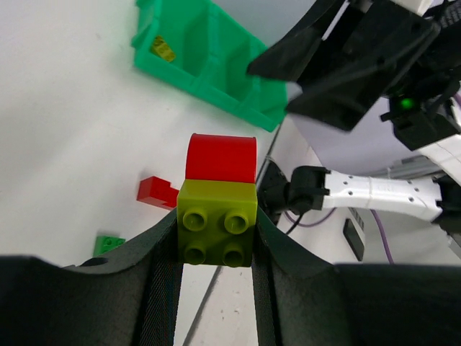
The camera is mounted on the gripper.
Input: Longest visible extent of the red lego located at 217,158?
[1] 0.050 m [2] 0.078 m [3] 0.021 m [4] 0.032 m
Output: [4] 0.032 m
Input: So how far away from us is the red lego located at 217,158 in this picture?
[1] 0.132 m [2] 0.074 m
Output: [1] 0.132 m
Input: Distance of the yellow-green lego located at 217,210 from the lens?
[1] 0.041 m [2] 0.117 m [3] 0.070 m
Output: [2] 0.117 m
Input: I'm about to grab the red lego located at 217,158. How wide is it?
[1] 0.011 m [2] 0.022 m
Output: [2] 0.022 m
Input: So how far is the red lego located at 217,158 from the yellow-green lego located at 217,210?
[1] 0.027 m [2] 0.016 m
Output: [1] 0.027 m
